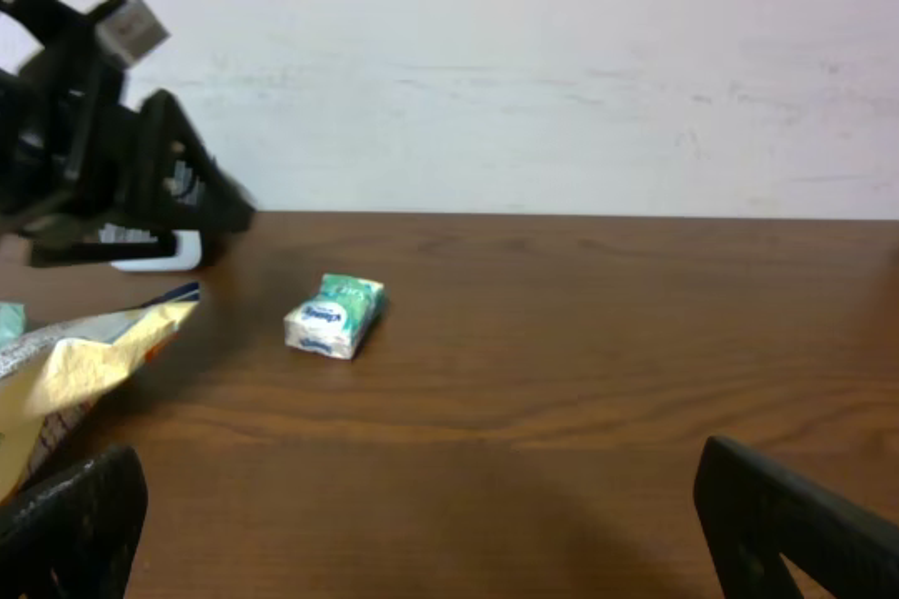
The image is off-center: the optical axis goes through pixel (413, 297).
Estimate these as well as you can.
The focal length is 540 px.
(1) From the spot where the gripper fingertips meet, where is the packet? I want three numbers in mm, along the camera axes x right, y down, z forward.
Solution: (-53, -24, 274)
